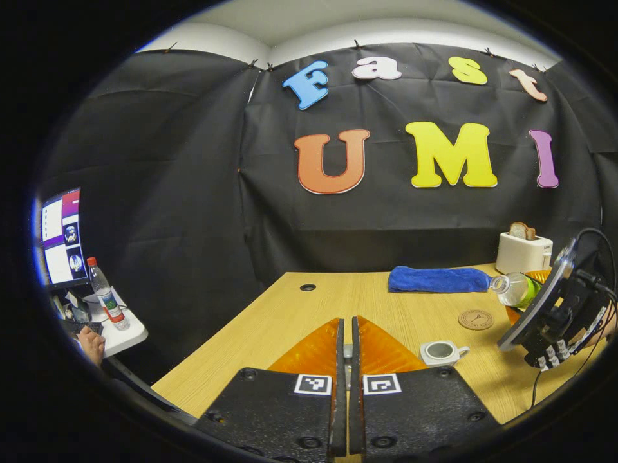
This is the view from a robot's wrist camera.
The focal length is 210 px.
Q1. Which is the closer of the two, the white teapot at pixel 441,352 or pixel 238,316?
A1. the white teapot at pixel 441,352

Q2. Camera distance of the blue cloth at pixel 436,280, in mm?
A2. ~500 millimeters

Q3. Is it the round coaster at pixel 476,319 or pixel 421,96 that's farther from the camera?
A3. pixel 421,96

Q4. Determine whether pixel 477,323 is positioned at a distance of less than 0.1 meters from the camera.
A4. no

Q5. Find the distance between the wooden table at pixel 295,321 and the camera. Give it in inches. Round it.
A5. ~17 inches

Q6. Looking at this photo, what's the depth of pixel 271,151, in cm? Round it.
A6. ~83 centimeters

